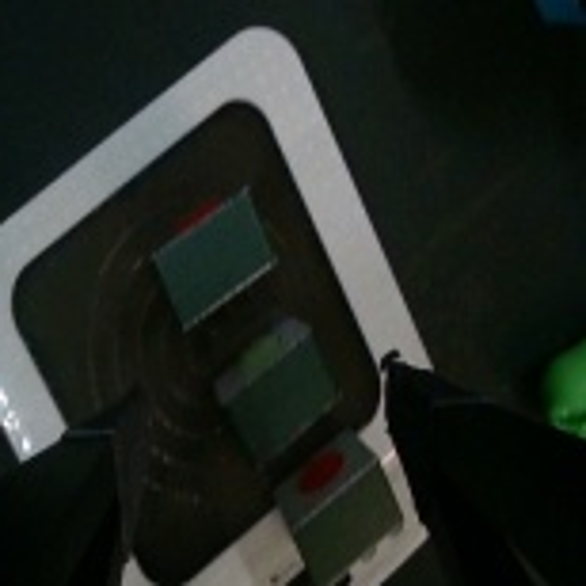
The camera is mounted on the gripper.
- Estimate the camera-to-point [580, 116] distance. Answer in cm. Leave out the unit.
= 27.2
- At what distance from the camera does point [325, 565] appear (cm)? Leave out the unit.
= 19.1
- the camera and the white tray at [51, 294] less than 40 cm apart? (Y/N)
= Y
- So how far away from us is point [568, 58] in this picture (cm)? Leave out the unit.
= 26.9
